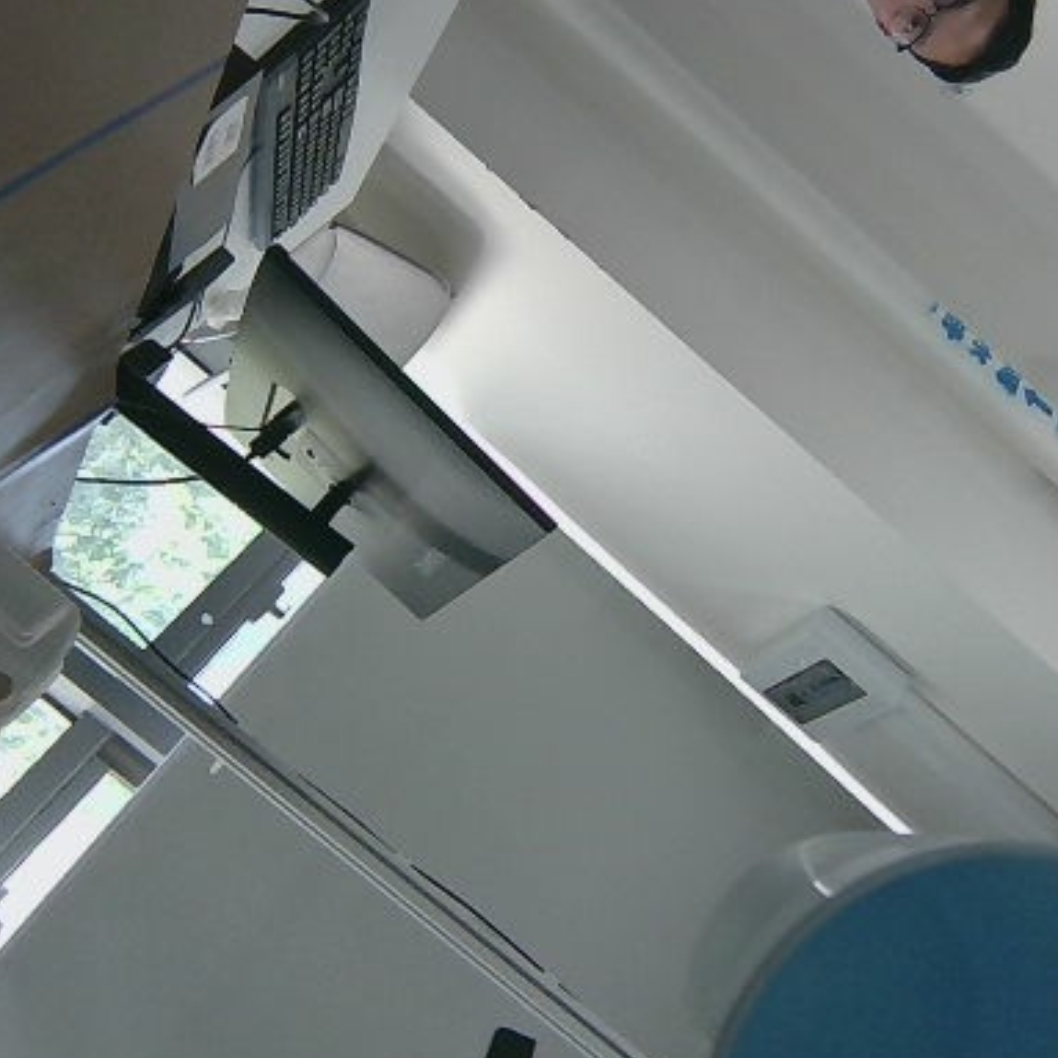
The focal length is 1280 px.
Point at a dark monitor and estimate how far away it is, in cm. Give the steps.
Pixel: (349, 435)
Edge pixels: (238, 330), (485, 576)
Span in the image = √((485 − 238)² + (576 − 330)²) = 349 px
Real span ≈ 31.1 cm
Depth = focal length × real span ÷ span in the image = 1280 × 31.1 ÷ 349 = 114.1 cm
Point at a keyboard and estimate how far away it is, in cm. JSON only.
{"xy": [313, 67], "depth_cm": 117.0}
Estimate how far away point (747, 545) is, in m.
2.683
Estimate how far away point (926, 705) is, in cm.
271.0
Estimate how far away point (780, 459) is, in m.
2.468
